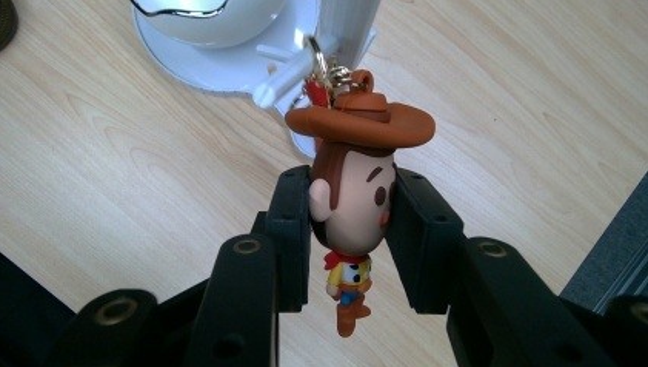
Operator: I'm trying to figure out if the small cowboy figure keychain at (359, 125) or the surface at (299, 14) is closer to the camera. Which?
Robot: It looks like the small cowboy figure keychain at (359, 125) is nearer.
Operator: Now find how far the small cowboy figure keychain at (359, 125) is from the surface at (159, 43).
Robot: Best guess: 0.289 metres.
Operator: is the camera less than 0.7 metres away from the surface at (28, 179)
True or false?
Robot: true
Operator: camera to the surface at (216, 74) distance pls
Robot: Its depth is about 0.300 metres.
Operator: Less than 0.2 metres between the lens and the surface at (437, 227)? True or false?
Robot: true
